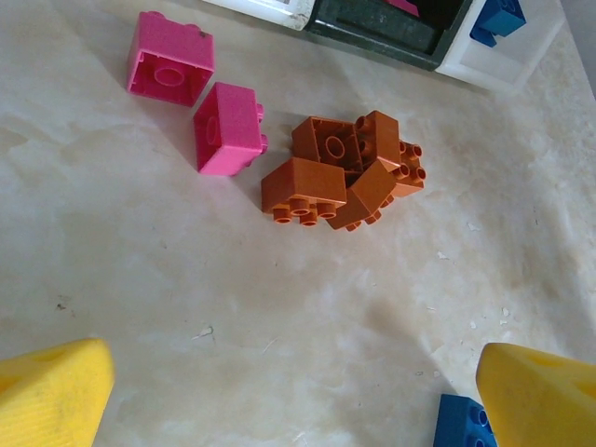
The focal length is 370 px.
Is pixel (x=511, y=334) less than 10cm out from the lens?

no

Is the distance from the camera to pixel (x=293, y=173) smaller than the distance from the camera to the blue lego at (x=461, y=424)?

yes

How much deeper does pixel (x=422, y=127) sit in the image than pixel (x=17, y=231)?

15.9cm

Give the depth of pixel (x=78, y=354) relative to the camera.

8.1cm

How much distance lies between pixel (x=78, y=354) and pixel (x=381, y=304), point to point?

17.3cm

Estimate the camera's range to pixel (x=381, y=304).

22.0cm

